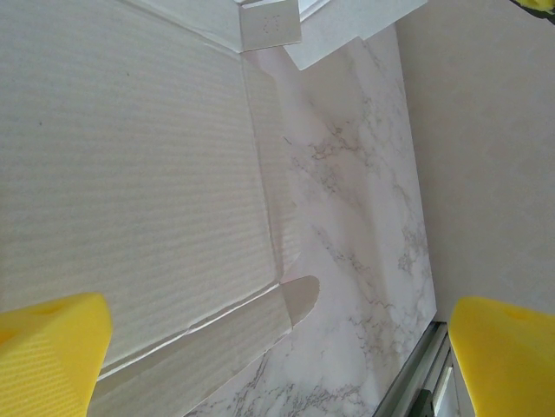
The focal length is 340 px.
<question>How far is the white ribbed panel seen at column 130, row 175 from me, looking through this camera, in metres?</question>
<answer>0.12 metres</answer>
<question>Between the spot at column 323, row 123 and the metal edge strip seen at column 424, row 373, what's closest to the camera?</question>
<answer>the spot at column 323, row 123</answer>
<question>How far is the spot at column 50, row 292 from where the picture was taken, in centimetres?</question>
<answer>10 centimetres</answer>
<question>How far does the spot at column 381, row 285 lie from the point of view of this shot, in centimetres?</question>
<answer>33 centimetres</answer>
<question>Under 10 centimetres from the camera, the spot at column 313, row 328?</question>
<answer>no</answer>
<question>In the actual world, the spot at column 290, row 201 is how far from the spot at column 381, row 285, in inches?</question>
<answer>7 inches</answer>
